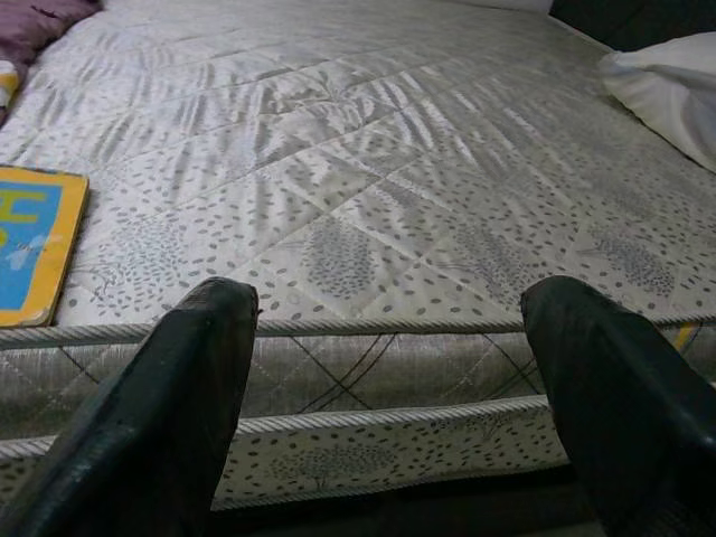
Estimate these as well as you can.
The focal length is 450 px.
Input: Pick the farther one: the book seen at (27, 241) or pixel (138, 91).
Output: Pixel (138, 91)
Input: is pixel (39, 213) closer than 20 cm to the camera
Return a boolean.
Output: False
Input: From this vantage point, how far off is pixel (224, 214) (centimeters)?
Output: 40.5 cm
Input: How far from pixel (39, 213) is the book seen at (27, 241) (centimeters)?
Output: 3.2 cm
